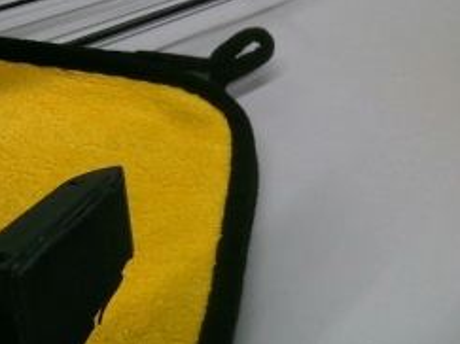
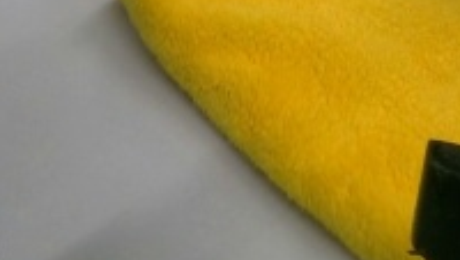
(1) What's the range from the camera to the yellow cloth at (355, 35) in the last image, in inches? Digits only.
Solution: 7.4
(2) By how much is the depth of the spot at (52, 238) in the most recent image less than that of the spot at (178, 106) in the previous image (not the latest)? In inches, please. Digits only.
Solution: 2.4
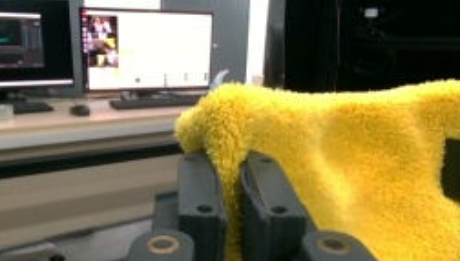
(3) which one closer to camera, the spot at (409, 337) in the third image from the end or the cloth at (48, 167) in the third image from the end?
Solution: spot at (409, 337) in the third image from the end
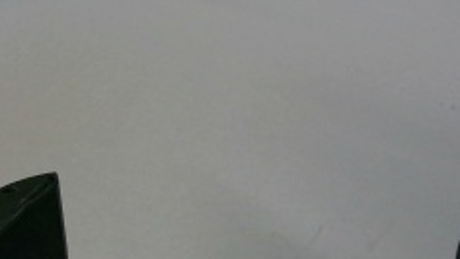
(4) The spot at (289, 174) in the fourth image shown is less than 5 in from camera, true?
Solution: no
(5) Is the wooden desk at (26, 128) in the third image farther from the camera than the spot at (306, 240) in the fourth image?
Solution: yes
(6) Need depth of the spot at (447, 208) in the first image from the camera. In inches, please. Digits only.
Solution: 7.0
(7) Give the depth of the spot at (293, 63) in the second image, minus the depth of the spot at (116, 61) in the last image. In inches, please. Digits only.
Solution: -3.2
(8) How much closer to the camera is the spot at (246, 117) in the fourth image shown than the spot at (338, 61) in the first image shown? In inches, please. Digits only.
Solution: 1.4
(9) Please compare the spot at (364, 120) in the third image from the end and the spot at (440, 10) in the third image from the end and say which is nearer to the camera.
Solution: spot at (364, 120) in the third image from the end
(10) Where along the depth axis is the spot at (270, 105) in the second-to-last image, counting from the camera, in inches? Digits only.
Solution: 4.9
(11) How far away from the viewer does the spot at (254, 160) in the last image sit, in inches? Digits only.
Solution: 7.2
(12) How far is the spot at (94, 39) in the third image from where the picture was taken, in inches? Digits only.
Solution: 64.9
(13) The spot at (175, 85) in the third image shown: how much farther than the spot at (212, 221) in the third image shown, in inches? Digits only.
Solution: 70.9
